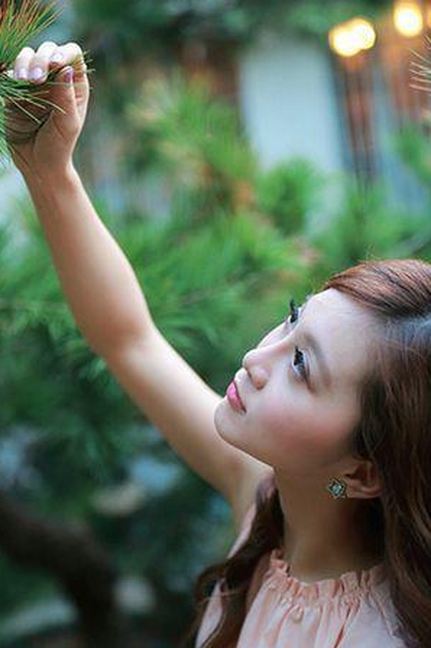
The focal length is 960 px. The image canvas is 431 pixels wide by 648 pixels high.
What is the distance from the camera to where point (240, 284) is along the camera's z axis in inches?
52.5

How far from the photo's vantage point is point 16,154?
957mm

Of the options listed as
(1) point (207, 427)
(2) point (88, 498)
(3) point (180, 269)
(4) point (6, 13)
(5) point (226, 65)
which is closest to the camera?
(4) point (6, 13)

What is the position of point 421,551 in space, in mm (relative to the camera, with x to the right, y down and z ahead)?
(175, 194, 835)

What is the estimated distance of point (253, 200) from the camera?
1584mm

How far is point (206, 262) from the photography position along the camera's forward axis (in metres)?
1.33

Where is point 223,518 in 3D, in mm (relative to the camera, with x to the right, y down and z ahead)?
(17, 435, 2170)

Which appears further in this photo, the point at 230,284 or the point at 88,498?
the point at 88,498

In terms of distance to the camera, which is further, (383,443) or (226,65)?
(226,65)

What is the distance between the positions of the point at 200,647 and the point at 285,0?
5.12ft

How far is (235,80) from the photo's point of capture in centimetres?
429

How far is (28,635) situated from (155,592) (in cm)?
52

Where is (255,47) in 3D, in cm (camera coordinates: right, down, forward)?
(10, -68, 238)

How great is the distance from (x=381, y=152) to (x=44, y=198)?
3234mm

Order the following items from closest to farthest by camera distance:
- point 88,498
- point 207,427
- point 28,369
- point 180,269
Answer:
point 207,427
point 180,269
point 28,369
point 88,498

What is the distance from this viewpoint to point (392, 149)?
1.80 meters

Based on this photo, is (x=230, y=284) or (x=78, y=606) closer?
(x=230, y=284)

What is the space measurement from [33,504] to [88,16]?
4.72 feet

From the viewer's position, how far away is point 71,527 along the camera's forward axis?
8.67 ft

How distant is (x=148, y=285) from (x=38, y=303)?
5.9 inches

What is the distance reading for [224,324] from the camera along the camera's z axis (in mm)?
1335

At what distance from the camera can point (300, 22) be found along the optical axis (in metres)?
2.16

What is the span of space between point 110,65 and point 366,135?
2165mm
